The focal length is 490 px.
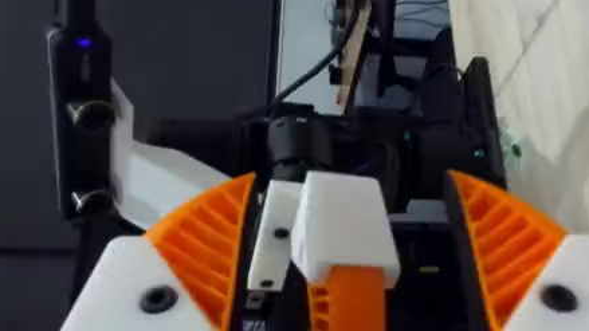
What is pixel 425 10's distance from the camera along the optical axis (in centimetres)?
298.2

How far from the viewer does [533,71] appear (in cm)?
35.0

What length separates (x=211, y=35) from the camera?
2803 millimetres

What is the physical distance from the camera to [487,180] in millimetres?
397

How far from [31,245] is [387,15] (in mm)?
2663

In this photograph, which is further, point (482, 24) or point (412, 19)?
point (412, 19)

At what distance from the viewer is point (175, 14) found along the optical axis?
281.2 cm

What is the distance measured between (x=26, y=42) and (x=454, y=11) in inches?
109.31

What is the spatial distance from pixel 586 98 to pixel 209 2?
2781mm

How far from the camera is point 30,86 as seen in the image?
2.772 m

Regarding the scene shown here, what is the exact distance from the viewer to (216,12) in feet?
9.288

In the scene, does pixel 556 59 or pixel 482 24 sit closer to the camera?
pixel 556 59

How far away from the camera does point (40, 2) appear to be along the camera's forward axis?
275.7 cm

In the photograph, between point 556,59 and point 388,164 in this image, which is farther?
point 388,164

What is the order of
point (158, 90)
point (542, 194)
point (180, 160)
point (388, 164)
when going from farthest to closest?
1. point (158, 90)
2. point (388, 164)
3. point (542, 194)
4. point (180, 160)

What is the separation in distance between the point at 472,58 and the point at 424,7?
2763mm

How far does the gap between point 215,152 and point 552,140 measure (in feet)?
0.749

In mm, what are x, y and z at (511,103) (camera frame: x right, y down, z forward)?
(175, -50, 381)

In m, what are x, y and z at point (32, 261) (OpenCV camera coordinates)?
(-1.479, 0.552, 2.960)

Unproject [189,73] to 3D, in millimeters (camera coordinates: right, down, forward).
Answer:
(-565, -507, 2761)

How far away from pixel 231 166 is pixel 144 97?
2.532m

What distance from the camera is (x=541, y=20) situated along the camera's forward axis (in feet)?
1.114

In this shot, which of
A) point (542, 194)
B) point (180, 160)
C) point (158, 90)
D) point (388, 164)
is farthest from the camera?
point (158, 90)
